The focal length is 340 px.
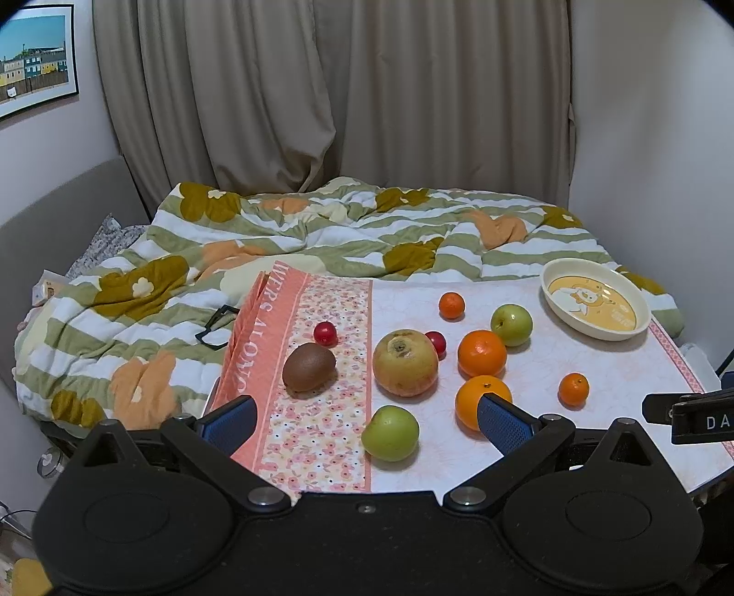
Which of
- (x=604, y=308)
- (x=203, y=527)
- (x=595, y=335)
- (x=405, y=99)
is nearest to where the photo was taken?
(x=203, y=527)

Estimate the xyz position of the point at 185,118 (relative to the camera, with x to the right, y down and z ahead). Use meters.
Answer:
(-0.823, -0.905, 1.189)

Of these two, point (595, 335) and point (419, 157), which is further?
point (419, 157)

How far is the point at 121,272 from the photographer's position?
2.830ft

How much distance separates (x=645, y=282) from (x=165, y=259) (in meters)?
1.36

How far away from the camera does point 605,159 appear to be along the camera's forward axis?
101.9 centimetres

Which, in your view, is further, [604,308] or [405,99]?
[405,99]

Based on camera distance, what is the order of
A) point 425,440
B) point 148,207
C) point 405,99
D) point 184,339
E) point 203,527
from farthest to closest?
1. point 148,207
2. point 405,99
3. point 184,339
4. point 425,440
5. point 203,527

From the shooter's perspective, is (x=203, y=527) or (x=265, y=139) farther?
(x=265, y=139)

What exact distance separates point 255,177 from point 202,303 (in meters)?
0.81

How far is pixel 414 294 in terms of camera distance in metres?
0.52

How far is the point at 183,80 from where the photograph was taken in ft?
3.54

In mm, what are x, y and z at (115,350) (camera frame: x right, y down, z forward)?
(-660, 81, 717)

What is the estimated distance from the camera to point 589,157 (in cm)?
112.5

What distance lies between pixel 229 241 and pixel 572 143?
1.48 metres

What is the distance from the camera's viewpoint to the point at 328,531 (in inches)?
2.08

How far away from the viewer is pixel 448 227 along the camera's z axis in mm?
1052

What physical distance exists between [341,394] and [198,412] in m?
0.40

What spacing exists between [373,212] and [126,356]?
0.98 metres

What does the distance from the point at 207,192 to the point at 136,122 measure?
0.71 m

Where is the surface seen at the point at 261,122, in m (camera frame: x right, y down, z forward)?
(-0.455, -0.840, 1.239)

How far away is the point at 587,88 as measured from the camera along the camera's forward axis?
97.7cm

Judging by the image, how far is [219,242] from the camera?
38.71 inches
